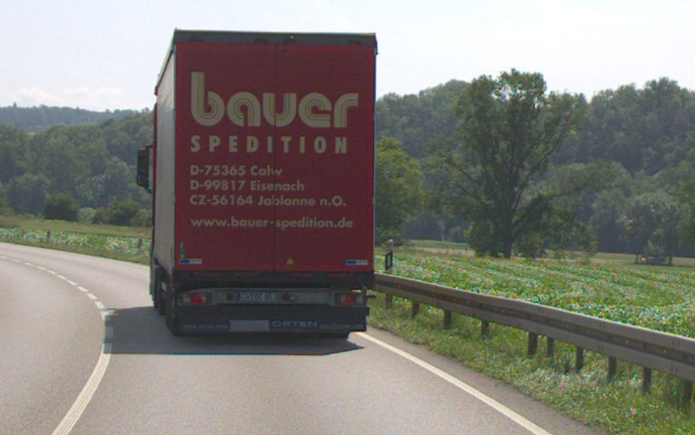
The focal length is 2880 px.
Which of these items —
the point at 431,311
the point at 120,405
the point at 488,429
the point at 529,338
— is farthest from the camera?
the point at 431,311

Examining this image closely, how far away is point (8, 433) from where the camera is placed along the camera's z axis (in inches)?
809

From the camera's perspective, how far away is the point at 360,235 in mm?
35456

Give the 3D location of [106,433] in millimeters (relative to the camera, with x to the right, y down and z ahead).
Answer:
(-1718, 1532, 20565)

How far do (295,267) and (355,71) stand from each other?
8.18 ft

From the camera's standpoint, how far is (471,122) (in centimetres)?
3538

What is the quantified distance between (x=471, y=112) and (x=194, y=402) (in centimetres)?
1198

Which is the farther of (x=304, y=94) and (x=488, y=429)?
(x=304, y=94)

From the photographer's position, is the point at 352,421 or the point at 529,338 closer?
the point at 352,421

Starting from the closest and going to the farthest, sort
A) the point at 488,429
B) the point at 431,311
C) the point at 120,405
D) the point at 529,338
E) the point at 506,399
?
1. the point at 488,429
2. the point at 120,405
3. the point at 506,399
4. the point at 529,338
5. the point at 431,311

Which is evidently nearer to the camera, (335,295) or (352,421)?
(352,421)

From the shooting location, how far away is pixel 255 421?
2195cm

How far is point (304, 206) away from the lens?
116 feet

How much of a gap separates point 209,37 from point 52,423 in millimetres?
14101

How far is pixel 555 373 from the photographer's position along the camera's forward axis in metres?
27.4

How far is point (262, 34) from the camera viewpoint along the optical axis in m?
35.3

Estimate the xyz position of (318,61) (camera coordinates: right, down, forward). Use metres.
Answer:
(-0.36, -1.90, 35.42)

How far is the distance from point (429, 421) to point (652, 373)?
377 cm

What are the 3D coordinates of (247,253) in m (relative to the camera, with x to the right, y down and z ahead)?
(-1.23, 0.44, 35.36)

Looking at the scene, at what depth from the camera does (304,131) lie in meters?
35.4

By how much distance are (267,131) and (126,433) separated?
591 inches

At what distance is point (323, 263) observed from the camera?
35.4m

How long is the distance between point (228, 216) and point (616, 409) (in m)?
13.3
